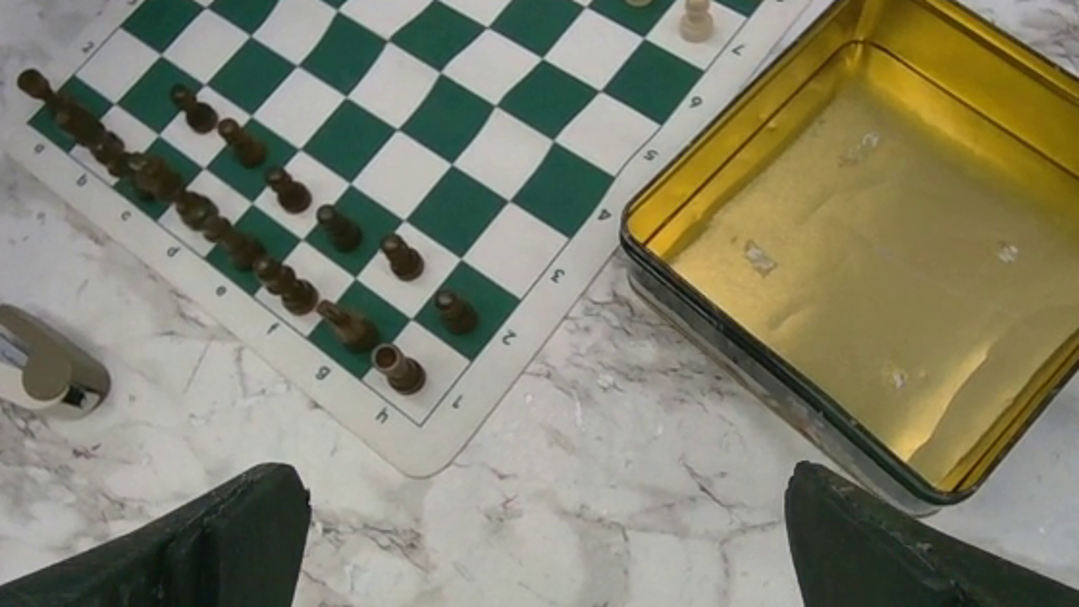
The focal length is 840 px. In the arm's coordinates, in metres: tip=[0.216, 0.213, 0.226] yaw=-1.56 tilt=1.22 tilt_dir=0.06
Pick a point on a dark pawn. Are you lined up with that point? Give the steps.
Dark pawn: at (455, 309)
Where the gripper would land if lowered straight down: (627, 592)
Error right in the picture ≈ -0.073 m
Error up in the picture ≈ 0.124 m
Picture right, in the arm's axes = (cos(yaw), sin(yaw)) = (cos(-1.56), sin(-1.56)) = (0.011, -1.000)
Picture up, in the arm's axes = (-sin(yaw), cos(yaw)) = (1.000, 0.011)
Move = error right · picture right + error up · picture up = -0.073 · (0.011, -1.000) + 0.124 · (1.000, 0.011) = (0.123, 0.074) m
Goal = tip + move = (0.216, 0.213) + (0.123, 0.074) = (0.339, 0.287) m
Length of the move = √(0.123² + 0.074²) = 0.144 m
Lined up (within 0.02 m)? 0.144 ≥ 0.02, so no
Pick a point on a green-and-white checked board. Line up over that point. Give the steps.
Green-and-white checked board: at (455, 83)
Where the gripper would land if lowered straight down: (627, 592)
Error right in the picture ≈ -0.079 m
Error up in the picture ≈ 0.254 m
Picture right, in the arm's axes = (cos(yaw), sin(yaw)) = (cos(-1.56), sin(-1.56)) = (0.011, -1.000)
Picture up, in the arm's axes = (-sin(yaw), cos(yaw)) = (1.000, 0.011)
Move = error right · picture right + error up · picture up = -0.079 · (0.011, -1.000) + 0.254 · (1.000, 0.011) = (0.253, 0.082) m
Goal = tip + move = (0.216, 0.213) + (0.253, 0.082) = (0.469, 0.295) m
Length of the move = √(0.253² + 0.082²) = 0.266 m
Lined up before the move (within 0.02 m)? 0.266 ≥ 0.02, so no
